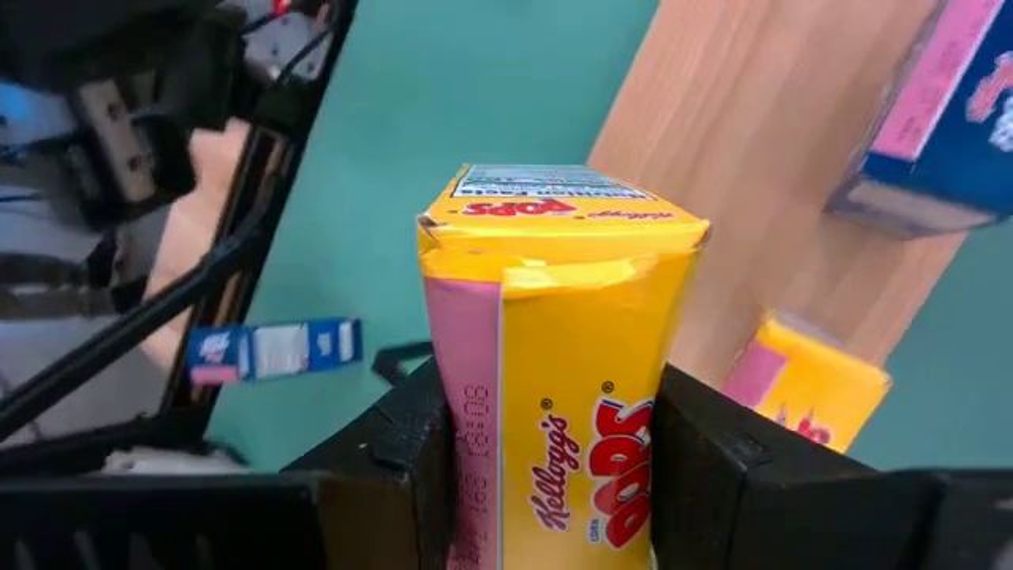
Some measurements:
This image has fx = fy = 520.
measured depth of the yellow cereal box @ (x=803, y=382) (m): 0.173
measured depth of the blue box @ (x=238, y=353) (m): 0.373
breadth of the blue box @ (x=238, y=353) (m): 0.039
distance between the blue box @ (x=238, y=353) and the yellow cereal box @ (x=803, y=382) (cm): 35.6
